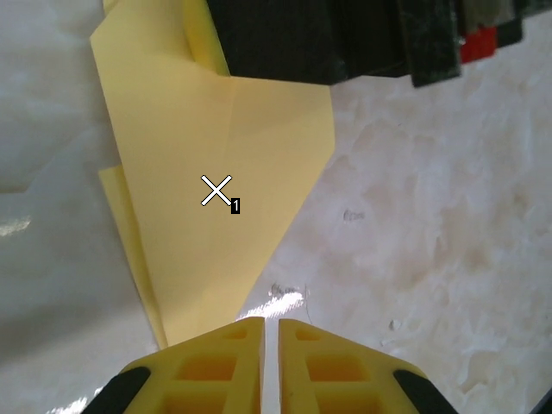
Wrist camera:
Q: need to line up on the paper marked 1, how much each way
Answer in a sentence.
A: To center the paper marked 1 on the tool axis, the gripper moves 2.3 cm left and 1.9 cm up.
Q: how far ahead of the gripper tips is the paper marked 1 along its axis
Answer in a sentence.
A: Along the tool axis, the paper marked 1 sits beyond the tool tip by 5.8 cm.
